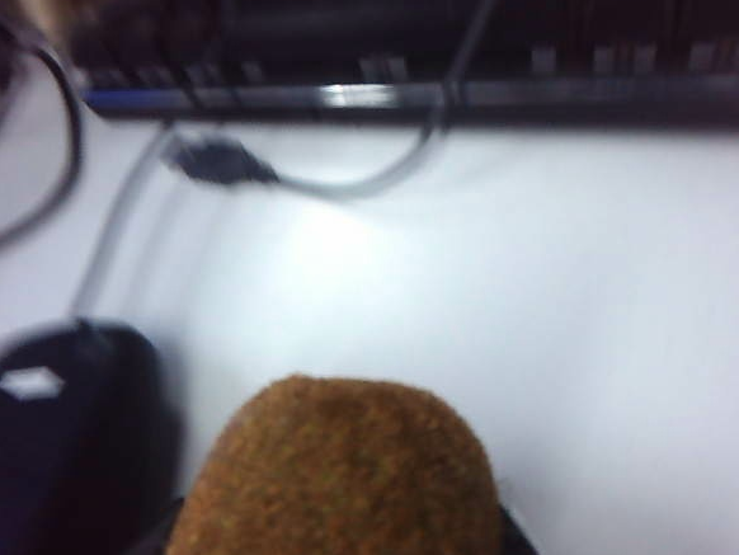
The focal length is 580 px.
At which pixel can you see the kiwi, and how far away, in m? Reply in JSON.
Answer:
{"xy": [339, 489], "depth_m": 0.073}

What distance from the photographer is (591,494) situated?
0.417 feet

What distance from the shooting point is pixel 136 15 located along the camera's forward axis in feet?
0.72

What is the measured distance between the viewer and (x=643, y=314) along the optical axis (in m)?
0.14

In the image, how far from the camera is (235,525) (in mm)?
76

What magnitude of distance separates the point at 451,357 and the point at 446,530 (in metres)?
0.08

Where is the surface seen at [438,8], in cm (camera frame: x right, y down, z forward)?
(2.0, -7.9, 17.0)

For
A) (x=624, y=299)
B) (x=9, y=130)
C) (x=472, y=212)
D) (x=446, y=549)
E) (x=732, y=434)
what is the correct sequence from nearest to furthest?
(x=446, y=549) < (x=732, y=434) < (x=624, y=299) < (x=472, y=212) < (x=9, y=130)

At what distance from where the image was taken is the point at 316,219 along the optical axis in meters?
0.19

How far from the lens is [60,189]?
240mm

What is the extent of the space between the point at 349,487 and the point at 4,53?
1.014ft

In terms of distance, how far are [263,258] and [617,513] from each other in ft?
0.41

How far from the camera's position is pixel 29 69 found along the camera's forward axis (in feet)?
0.96

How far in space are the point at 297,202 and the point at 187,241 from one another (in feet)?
0.14

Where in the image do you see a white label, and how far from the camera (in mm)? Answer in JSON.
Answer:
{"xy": [34, 384], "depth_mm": 152}

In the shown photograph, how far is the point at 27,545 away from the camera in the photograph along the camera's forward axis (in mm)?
121

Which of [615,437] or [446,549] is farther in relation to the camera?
[615,437]

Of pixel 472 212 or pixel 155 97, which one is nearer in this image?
pixel 472 212

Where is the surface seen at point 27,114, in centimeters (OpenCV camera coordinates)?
(-15.9, -7.6, 27.7)

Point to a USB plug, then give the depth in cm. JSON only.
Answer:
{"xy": [219, 164], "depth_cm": 21.7}
